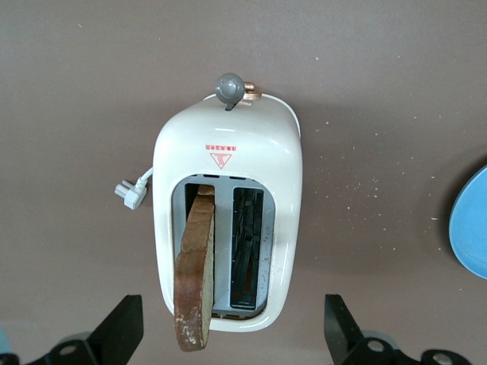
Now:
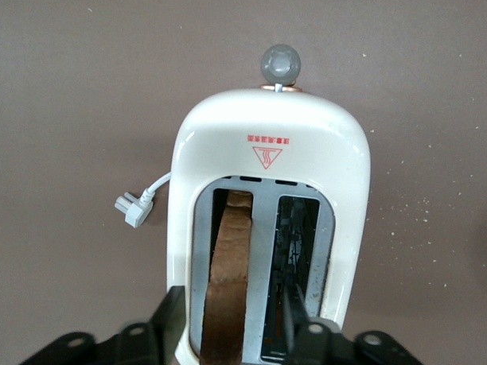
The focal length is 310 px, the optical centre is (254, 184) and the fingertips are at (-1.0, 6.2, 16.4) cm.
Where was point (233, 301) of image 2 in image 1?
[194, 264]
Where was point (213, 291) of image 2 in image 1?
[181, 257]
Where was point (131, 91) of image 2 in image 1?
[121, 94]
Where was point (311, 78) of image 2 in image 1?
[273, 79]
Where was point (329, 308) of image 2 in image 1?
[276, 268]
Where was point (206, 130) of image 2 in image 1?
[175, 142]
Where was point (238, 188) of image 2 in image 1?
[203, 183]
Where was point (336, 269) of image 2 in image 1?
[278, 240]
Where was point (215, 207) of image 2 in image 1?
[187, 197]
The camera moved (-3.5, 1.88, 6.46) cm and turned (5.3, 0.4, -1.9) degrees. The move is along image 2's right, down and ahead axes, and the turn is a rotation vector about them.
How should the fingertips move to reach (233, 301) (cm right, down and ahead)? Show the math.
In image 1: (194, 264)
Lens distortion: small
With the camera's turn undone = (194, 264) rotated by (-5.3, -0.4, 1.9) degrees = (187, 293)
Shift in x = 187 - 233 = -46 px
Pixels from centre = 187 - 254 = -67 px
Depth = (focal length * move right - pixels from centre * move ahead) / shift = (310 * (-3.5) - (-67) * 6.46) / (-46) = (-1085 - (-432.82)) / (-46) = -652.18 / (-46) = 14.2 cm
Right of the camera = (x - centre x) * depth / focal length = (233 - 254) * 14.2 / 310 = -1.0 cm
Down from the camera = (y - centre y) * depth / focal length = (301 - 184) * 14.2 / 310 = 5.4 cm
From the fingertips = (right, down, depth) - fingertips = (-1.0, 5.4, 14.2) - (-1.0, 6.2, 16.4) = (0.0, -0.8, -2.2) cm
Between the fingers? maybe
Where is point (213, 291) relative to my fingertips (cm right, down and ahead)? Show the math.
In image 1: (181, 257)
Lens distortion: small
With the camera's turn undone = (181, 257) rotated by (-5.3, -0.4, 1.9) degrees = (174, 286)
Shift in x = 174 - 213 = -39 px
Pixels from centre = 174 - 254 = -80 px
Depth = (focal length * move right - pixels from centre * move ahead) / shift = (310 * (-3.5) - (-80) * 6.46) / (-39) = (-1085 - (-516.8)) / (-39) = -568.2 / (-39) = 14.6 cm
Right of the camera = (x - centre x) * depth / focal length = (213 - 254) * 14.6 / 310 = -1.9 cm
Down from the camera = (y - centre y) * depth / focal length = (291 - 184) * 14.6 / 310 = 5.0 cm
From the fingertips = (right, down, depth) - fingertips = (-1.9, 5.0, 14.6) - (-1.0, 6.2, 16.4) = (-0.9, -1.2, -1.8) cm
Between the fingers? maybe
